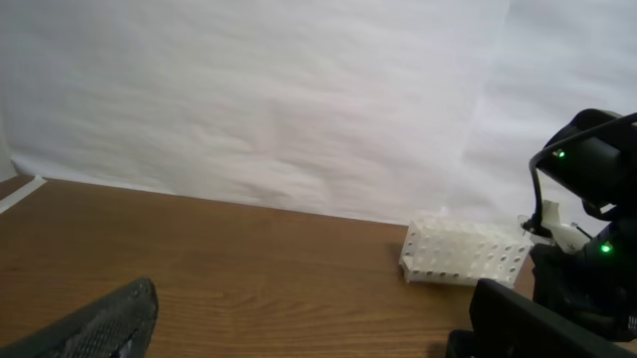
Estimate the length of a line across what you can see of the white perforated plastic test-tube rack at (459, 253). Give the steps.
Physical span ≈ 9.9 cm
Edges: (464, 285), (467, 223)
Span in pixels = √((467 − 464)² + (285 − 223)²) = 62 px
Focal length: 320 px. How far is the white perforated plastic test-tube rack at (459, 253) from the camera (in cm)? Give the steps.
Depth = focal length × physical span ÷ span in pixels = 320 × 9.9 ÷ 62 = 51.1 cm
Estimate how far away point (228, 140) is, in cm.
61.7
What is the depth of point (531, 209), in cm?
66.7
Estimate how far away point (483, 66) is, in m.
0.558
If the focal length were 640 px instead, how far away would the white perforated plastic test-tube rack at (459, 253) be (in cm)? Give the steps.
Depth = focal length × physical span ÷ span in pixels = 640 × 9.9 ÷ 62 = 102.2 cm
